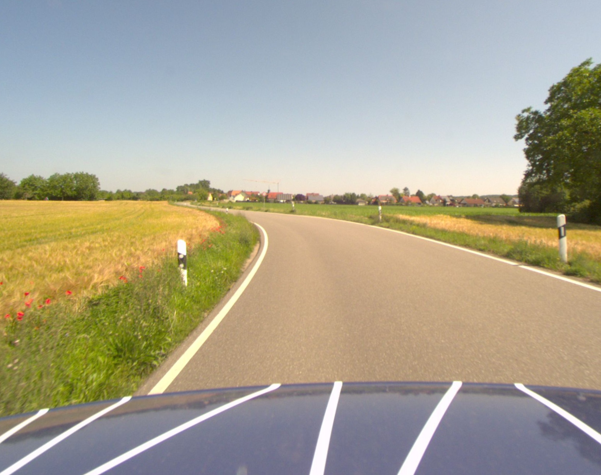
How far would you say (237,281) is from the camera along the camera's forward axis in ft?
26.3

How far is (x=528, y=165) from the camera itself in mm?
32634

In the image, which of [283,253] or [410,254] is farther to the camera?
[283,253]

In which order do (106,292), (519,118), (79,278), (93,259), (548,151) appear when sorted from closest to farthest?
(106,292) → (79,278) → (93,259) → (548,151) → (519,118)

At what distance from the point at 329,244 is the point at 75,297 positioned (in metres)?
8.23

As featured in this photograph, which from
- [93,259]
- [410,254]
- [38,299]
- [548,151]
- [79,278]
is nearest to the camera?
[38,299]

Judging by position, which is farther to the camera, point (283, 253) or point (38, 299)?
point (283, 253)

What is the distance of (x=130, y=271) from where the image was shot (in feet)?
27.8

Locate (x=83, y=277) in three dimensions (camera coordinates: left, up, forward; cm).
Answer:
(460, -83, 828)

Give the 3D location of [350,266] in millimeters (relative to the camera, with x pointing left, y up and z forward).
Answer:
(-1274, -709, 8647)

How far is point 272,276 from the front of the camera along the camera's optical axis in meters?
8.23

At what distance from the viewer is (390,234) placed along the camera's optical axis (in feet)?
49.4

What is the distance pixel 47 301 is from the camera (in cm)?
609

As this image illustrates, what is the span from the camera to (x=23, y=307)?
5827 mm

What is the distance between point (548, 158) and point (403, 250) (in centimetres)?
2661

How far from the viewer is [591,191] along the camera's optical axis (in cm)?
2844

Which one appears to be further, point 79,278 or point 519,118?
point 519,118

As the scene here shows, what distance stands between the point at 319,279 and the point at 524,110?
35.2 m

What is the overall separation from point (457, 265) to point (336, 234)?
8687 mm

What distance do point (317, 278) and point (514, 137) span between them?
3567cm

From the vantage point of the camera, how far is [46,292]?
23.6 feet

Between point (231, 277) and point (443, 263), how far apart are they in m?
4.94

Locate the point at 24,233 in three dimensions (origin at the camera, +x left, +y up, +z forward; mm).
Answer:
(13527, 295, 19225)
